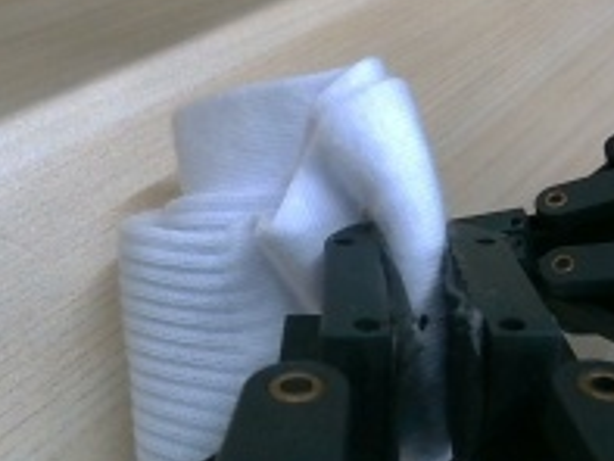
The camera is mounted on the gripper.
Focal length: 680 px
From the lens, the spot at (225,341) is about 116 millimetres away.
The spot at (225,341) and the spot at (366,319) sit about 42 millimetres from each other.
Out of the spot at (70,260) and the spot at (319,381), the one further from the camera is the spot at (70,260).
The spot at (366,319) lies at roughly 80 millimetres from the camera.
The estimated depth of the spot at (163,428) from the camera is 120 millimetres.
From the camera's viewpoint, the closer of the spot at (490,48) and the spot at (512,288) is the spot at (512,288).
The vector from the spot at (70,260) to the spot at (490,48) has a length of 163 millimetres.
